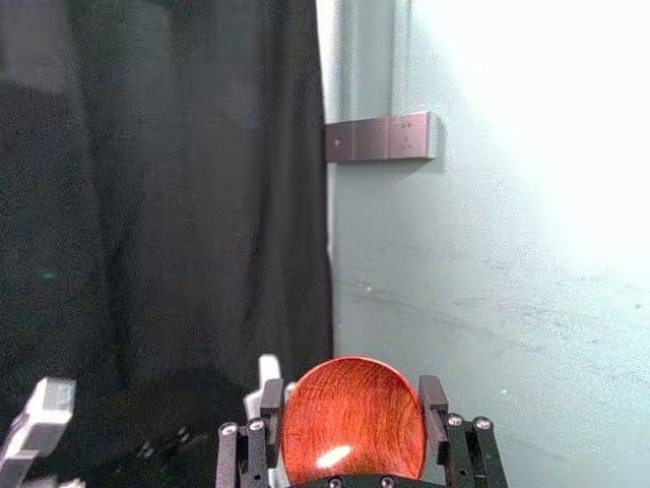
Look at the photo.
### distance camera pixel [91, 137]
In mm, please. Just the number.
693

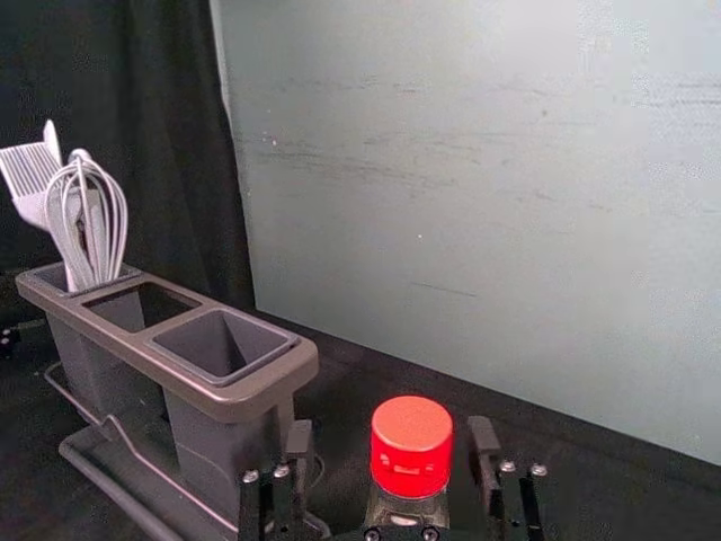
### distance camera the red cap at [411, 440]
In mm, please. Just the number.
149

